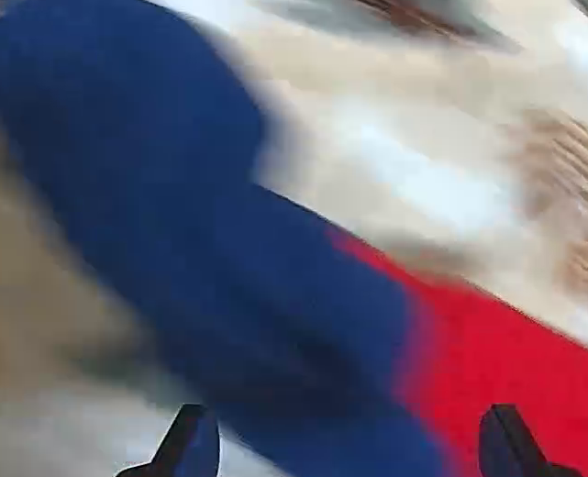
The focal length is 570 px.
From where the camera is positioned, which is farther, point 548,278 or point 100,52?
point 548,278

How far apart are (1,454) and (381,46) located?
0.222 meters

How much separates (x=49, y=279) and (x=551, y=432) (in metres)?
0.189

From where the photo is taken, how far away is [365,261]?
0.192 meters

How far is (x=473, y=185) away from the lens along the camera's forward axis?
25.0cm

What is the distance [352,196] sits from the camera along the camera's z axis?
0.716 feet

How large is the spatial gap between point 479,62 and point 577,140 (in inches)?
3.46

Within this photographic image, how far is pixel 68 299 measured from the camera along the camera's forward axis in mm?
153

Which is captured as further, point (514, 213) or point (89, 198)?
point (514, 213)

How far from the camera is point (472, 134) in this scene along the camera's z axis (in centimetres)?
26.4

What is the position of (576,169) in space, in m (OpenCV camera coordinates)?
(0.163, -0.042, 0.299)

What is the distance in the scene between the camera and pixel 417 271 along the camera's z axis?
0.216 meters

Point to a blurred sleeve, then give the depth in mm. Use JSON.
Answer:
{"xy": [212, 220], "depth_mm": 164}

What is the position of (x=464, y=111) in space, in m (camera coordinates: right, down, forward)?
(0.083, -0.063, 0.265)

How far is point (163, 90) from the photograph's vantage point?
17.5 cm

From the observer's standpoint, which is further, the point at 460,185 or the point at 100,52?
the point at 460,185

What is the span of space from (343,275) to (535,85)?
0.202 m

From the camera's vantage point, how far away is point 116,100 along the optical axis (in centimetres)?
16.9
